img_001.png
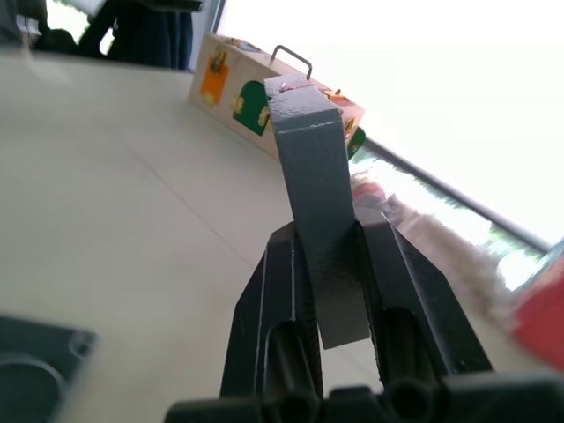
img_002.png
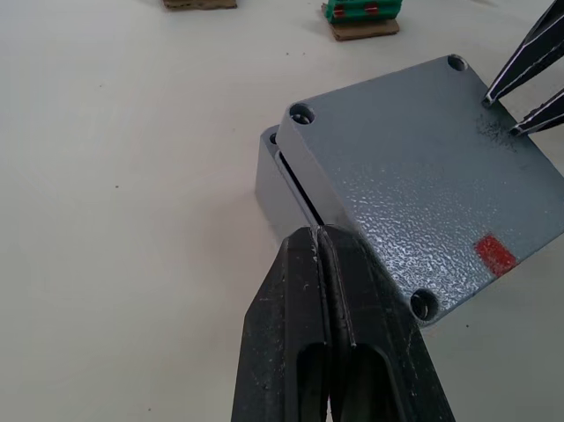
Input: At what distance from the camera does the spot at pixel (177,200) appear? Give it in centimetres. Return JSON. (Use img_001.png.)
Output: {"result_cm": 36.9}
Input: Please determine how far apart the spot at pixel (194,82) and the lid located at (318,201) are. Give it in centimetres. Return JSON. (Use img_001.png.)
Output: {"result_cm": 61.6}
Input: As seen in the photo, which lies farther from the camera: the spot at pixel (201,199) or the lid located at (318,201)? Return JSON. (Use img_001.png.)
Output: {"result": "spot at pixel (201,199)"}
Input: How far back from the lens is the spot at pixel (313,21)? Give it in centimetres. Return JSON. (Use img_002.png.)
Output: {"result_cm": 20.4}
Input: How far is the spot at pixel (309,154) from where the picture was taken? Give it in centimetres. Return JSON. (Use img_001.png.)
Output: {"result_cm": 8.0}
